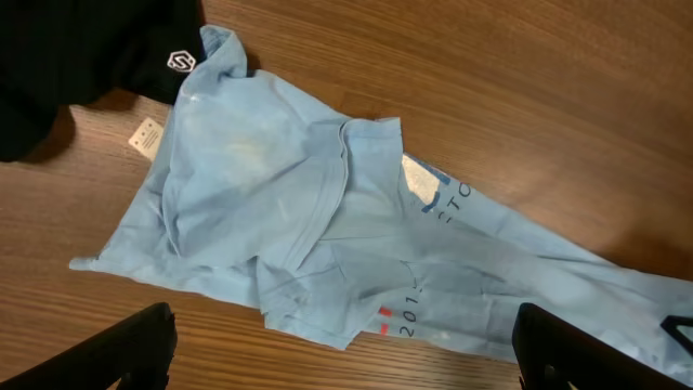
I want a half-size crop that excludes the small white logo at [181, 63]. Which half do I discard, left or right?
left
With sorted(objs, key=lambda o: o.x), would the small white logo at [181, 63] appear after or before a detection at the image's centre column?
before
